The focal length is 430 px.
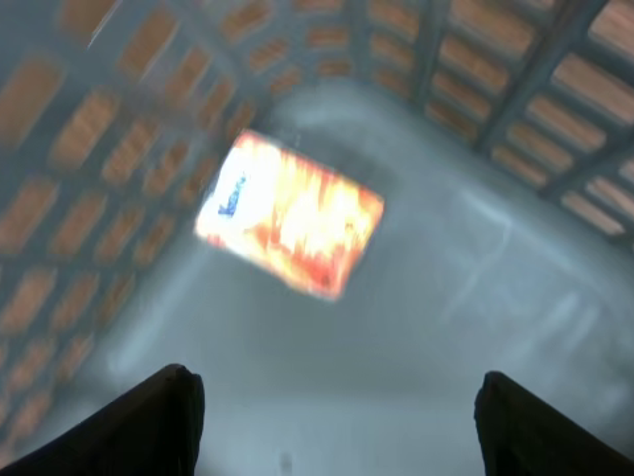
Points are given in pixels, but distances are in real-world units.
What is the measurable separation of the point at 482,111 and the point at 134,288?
0.596ft

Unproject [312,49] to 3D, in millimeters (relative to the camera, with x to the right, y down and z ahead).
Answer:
(-2, -80, 183)

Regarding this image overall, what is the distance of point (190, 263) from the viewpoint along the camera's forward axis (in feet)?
0.736

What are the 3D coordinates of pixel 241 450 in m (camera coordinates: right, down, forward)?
(-0.039, 0.109, 0.220)

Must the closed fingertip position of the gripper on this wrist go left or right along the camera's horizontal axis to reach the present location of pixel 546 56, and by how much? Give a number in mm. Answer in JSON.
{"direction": "right", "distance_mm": 58}

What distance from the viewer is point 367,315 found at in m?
0.211

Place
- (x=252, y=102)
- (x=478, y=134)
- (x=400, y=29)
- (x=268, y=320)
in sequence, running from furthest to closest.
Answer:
(x=268, y=320) → (x=252, y=102) → (x=478, y=134) → (x=400, y=29)

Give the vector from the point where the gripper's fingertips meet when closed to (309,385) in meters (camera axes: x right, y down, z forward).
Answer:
(-0.007, 0.040, 0.120)

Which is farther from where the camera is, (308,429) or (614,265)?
(308,429)

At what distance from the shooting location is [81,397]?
0.771ft

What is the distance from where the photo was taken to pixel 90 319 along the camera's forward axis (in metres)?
0.208

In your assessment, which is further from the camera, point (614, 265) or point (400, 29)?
point (614, 265)

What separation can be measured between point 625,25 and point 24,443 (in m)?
0.299

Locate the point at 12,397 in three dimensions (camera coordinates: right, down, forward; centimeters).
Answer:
(-13.7, 7.2, 19.8)

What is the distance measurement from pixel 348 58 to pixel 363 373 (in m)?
0.147

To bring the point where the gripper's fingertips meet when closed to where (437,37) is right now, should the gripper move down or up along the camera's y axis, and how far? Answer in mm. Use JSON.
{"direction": "up", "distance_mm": 100}

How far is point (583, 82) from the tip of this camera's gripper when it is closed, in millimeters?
103

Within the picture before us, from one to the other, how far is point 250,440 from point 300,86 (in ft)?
0.587

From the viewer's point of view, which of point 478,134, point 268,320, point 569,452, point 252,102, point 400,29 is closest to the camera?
point 569,452

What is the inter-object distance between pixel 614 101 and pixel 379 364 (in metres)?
0.148

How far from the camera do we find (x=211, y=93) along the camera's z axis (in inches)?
6.99

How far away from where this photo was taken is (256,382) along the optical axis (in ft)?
0.724

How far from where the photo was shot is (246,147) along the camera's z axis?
0.204 meters

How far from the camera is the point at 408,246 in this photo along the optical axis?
0.684 ft

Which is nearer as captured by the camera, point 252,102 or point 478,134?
point 478,134

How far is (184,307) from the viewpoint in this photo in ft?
0.750

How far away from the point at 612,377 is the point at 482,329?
0.060 metres
